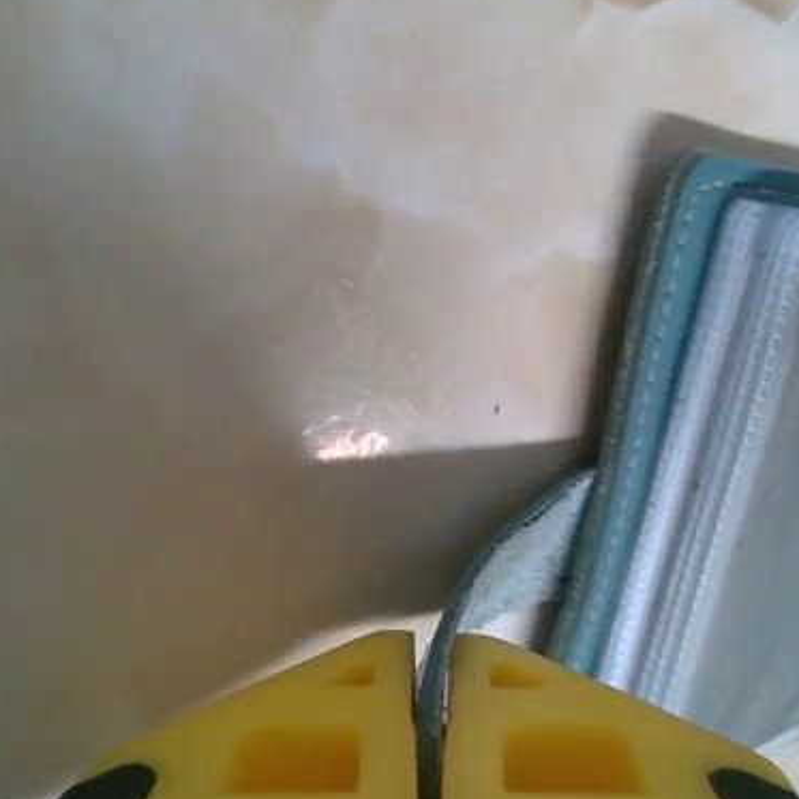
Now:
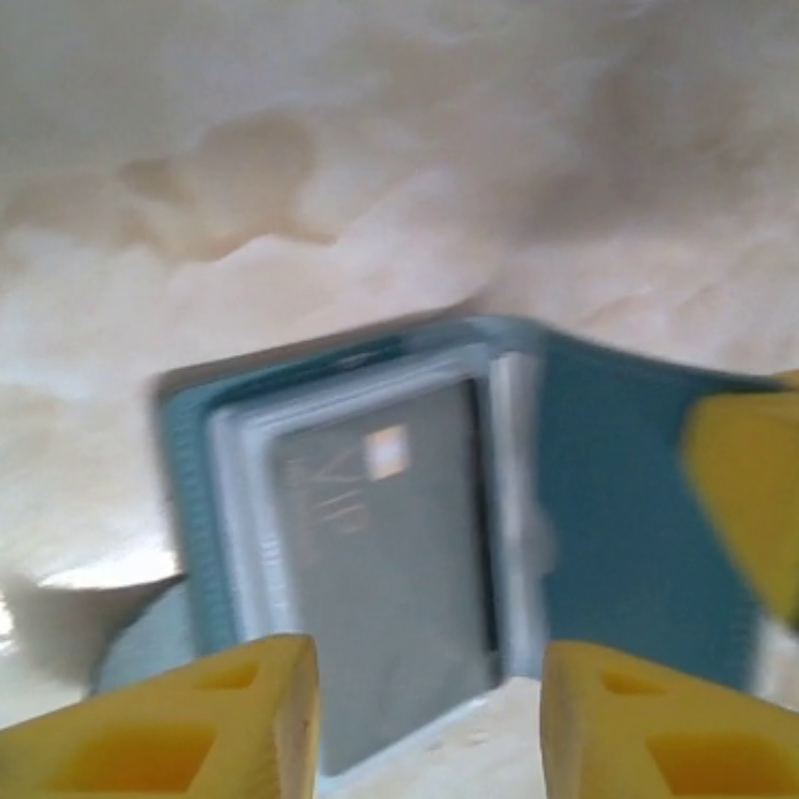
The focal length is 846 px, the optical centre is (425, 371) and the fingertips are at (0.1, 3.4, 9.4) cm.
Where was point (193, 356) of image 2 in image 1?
[578, 169]
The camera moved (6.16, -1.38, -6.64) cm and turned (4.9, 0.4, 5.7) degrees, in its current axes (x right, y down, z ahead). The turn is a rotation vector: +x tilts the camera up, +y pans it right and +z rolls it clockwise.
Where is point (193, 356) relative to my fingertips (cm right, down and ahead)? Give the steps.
In image 1: (578, 169)
Lens distortion: small
Corrected for the turn = (578, 169) rotated by (-4.9, -0.4, -5.7) degrees = (552, 231)
Disparity in x = 552 - 193 = 359 px
Pixels from centre = 552 - 425 = 127 px
Depth = (focal length · move right - pixels from centre · move ahead) / disparity = (846 · 6.16 - 127 · (-6.64)) / 359 = (5211.36 - (-843.28)) / 359 = 6054.64 / 359 = 16.9 cm
Right of the camera = (x - centre x) · depth / focal length = (193 - 425) · 16.9 / 846 = -4.6 cm
Down from the camera = (y - centre y) · depth / focal length = (356 - 371) · 16.9 / 846 = -0.3 cm
From the fingertips = (right, down, depth) - fingertips = (-4.6, -0.3, 16.9) - (0.1, 3.4, 9.4) = (-4.7, -3.7, 7.5) cm
Between the fingers? no
